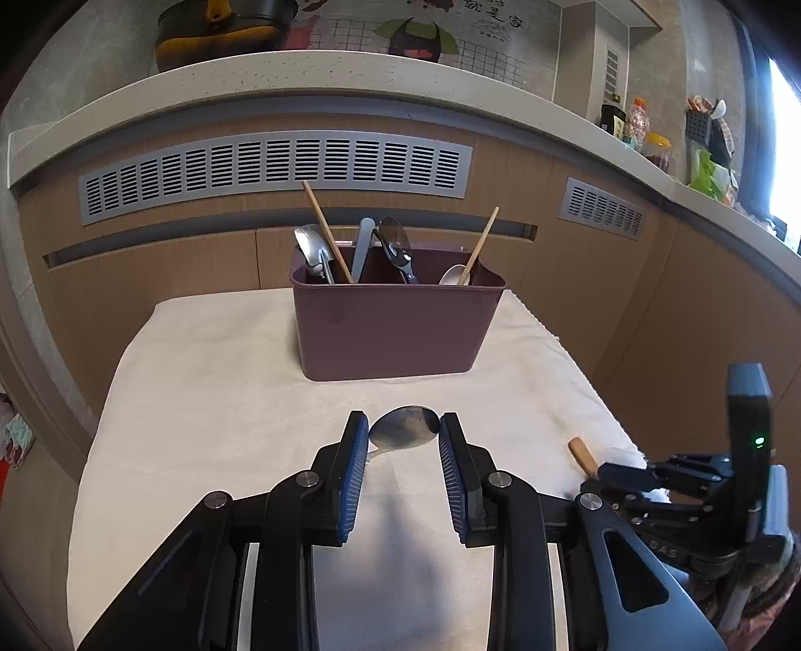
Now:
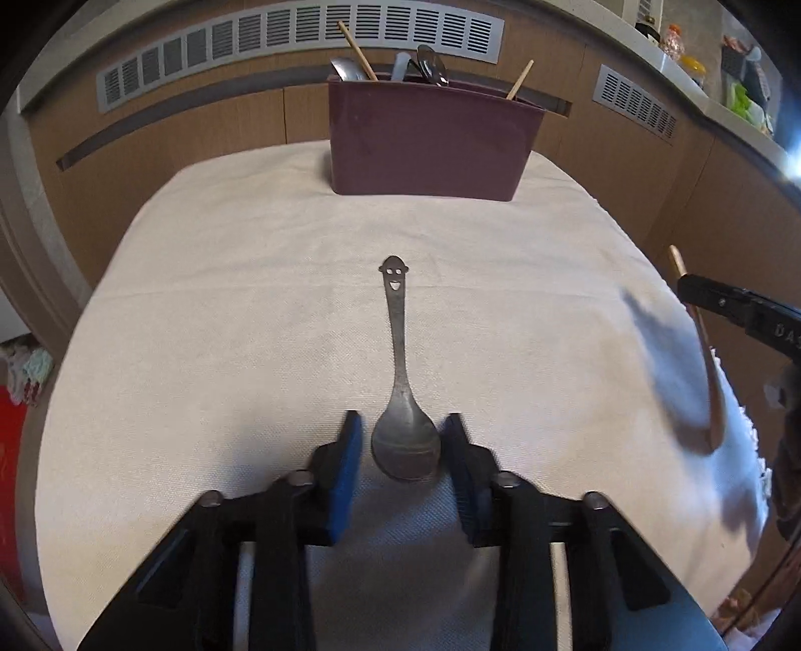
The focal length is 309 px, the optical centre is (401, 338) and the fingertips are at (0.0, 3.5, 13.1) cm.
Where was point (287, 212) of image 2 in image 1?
[262, 402]
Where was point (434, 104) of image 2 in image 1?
[395, 300]
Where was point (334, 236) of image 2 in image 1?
[306, 437]
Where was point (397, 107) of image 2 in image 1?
[359, 308]
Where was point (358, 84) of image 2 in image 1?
[321, 284]
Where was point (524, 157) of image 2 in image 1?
[484, 330]
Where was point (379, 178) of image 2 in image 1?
[344, 368]
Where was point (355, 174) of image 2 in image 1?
[323, 366]
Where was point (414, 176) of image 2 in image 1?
[377, 363]
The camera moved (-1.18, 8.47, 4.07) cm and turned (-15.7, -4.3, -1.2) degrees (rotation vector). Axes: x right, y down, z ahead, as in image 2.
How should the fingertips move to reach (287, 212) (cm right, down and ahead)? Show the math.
Match in image 1: (262, 402)
Lens distortion: too large to triangulate
Depth by eye ≈ 21.9 cm
Right of the camera ≈ -9.1 cm
Down from the camera ≈ -10.1 cm
Offset = (right, down, depth) - fingertips = (-9.1, -10.1, 21.9) - (0.0, 3.5, 13.1) = (-9.1, -13.6, 8.8) cm
Between the fingers? no
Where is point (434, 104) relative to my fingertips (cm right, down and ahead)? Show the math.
Match in image 1: (395, 300)
Lens distortion: too large to triangulate
Depth by eye ≈ 18.4 cm
Right of the camera ≈ 2.5 cm
Down from the camera ≈ -17.8 cm
Offset = (right, down, depth) - fingertips = (2.5, -17.8, 18.4) - (0.0, 3.5, 13.1) = (2.5, -21.3, 5.3) cm
Between the fingers? no
